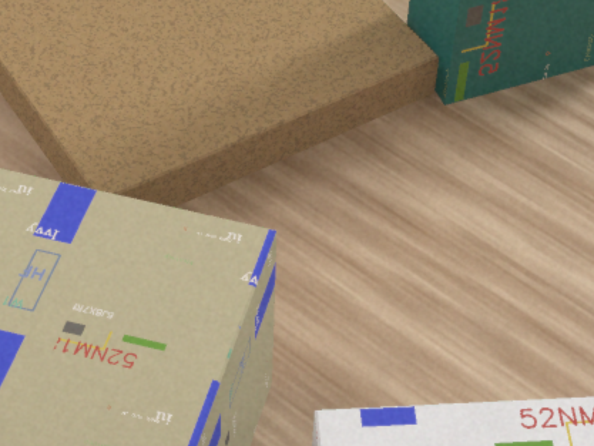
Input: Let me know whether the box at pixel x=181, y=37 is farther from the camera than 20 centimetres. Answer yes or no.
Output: Yes
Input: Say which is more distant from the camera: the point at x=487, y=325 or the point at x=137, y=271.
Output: point at x=487, y=325
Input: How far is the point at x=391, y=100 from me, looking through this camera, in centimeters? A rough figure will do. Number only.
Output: 58
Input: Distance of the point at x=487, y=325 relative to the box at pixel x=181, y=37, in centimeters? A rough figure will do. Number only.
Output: 17
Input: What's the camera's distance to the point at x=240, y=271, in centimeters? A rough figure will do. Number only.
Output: 43
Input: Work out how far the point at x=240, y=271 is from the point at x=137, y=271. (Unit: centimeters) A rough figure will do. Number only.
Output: 3
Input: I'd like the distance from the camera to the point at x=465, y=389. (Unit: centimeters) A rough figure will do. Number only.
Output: 50
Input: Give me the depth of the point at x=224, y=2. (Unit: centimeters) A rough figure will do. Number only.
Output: 59
